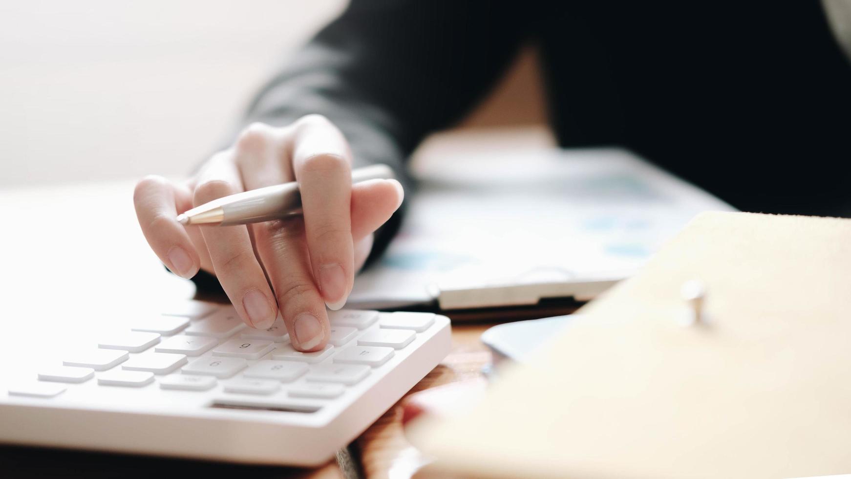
The true width of the white pen is 1.1 cm.
The distance from the camera to the calculator key at (267, 402) is 29.0 cm.
In real life, the calculator key at (267, 402) is about 3.0 cm long.
distance from the white pen at (265, 202) to the calculator key at (267, 402) is roughly 9.2 cm
